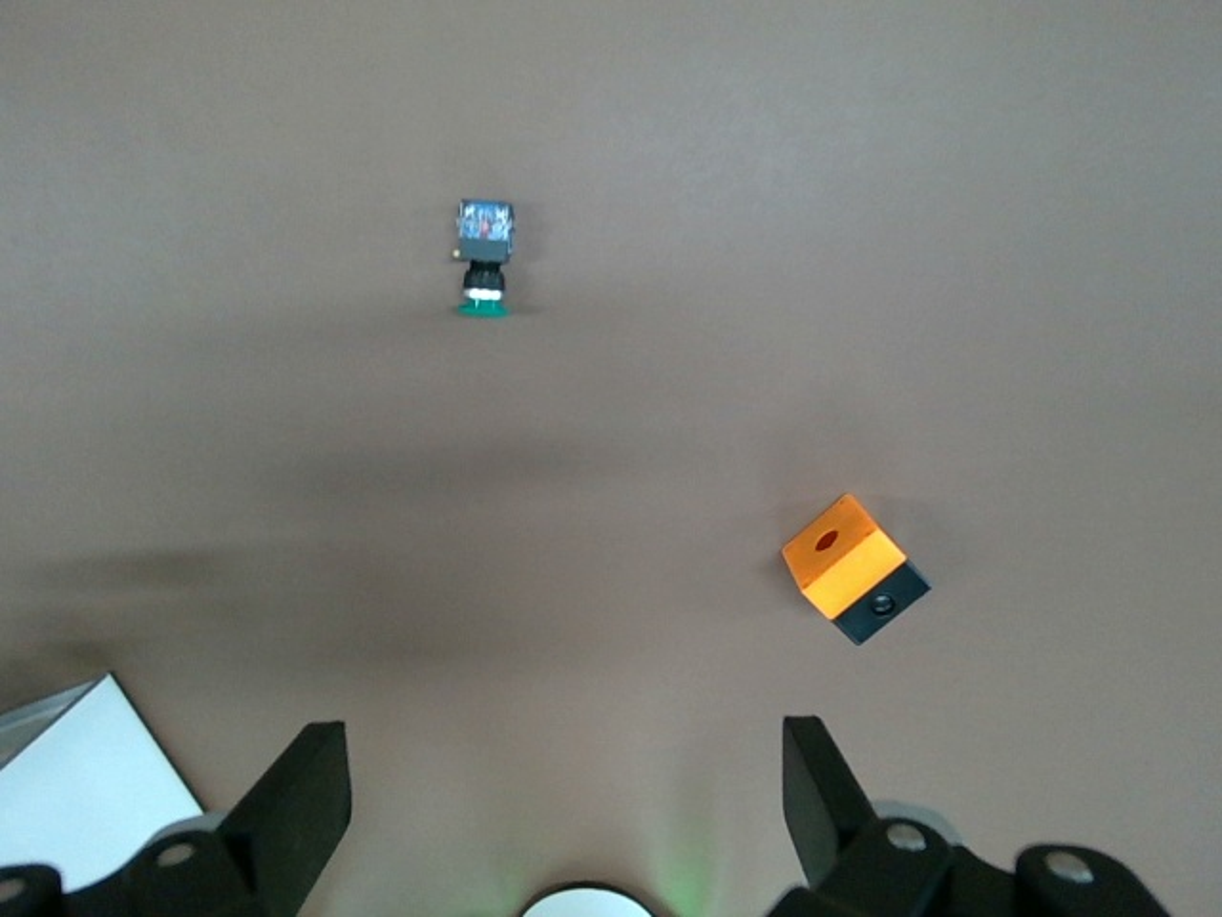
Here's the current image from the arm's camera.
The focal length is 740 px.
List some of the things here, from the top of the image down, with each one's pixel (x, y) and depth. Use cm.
small blue toy figure: [484, 228], 50.5 cm
orange and black block: [842, 562], 52.9 cm
white box: [84, 784], 57.3 cm

